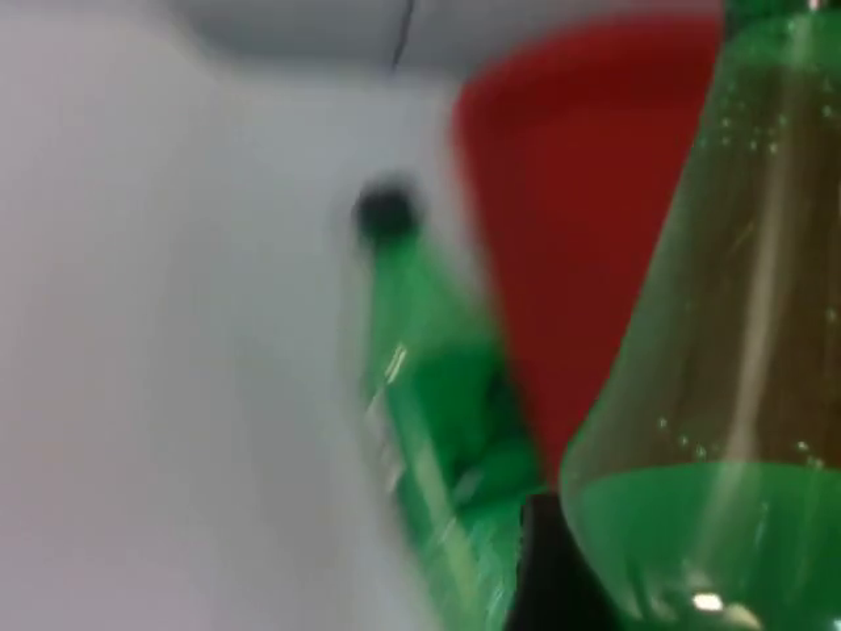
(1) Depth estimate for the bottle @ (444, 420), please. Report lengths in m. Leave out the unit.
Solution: 0.307
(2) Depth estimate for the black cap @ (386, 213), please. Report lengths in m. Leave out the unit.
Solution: 0.352
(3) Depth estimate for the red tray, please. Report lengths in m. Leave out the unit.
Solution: 0.437
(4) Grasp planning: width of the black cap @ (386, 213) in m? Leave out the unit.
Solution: 0.026
